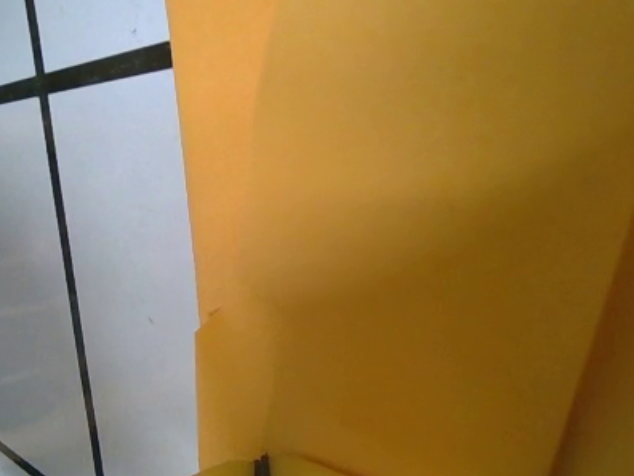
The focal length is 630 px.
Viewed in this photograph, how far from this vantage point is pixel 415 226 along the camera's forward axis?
6.9 centimetres

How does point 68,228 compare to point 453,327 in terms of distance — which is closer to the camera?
point 453,327

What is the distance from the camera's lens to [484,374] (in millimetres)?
67

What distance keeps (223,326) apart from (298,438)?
0.78 inches

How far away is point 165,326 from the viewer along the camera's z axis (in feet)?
0.355

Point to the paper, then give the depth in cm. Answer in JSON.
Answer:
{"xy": [492, 188], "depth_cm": 6.2}

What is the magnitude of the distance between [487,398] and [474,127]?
1.09 inches

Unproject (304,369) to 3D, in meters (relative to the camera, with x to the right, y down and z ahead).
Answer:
(-0.002, 0.017, 0.083)

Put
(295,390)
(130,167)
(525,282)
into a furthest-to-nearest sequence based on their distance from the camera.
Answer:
1. (130,167)
2. (295,390)
3. (525,282)

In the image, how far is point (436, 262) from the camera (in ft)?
0.223

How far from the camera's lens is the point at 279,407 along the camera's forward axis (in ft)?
0.286

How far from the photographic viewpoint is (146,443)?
0.121m

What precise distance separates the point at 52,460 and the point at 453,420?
12.4 centimetres

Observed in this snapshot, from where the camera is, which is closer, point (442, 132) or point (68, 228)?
point (442, 132)

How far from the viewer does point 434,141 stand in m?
0.065

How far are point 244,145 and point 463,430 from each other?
4.4 cm

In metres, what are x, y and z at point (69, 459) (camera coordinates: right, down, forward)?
(-0.060, 0.054, 0.147)

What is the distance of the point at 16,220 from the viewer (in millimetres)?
142
